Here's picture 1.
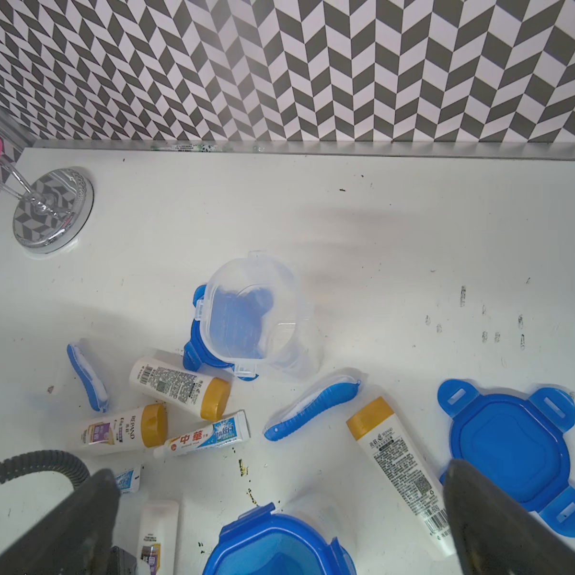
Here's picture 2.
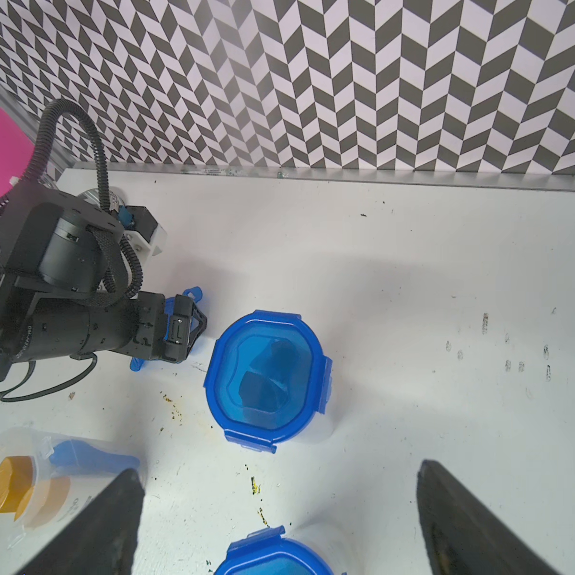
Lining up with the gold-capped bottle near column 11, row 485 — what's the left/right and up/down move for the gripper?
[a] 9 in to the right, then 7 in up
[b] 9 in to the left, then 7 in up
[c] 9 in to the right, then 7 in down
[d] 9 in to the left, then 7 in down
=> d
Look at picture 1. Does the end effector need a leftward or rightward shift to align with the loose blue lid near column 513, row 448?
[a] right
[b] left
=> a
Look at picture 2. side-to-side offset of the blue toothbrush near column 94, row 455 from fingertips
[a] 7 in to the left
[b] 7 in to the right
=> a
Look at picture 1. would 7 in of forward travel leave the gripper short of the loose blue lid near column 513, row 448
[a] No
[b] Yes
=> a
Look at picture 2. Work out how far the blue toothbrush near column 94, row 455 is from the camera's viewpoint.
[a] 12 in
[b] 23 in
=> a
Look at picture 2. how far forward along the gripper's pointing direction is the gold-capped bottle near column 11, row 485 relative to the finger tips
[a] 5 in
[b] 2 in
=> a
